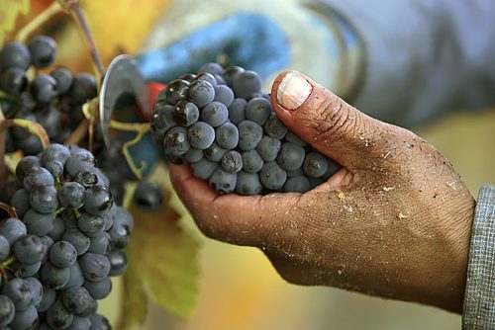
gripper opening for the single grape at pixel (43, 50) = 13 mm.
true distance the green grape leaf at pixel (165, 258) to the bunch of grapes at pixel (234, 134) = 129 mm.
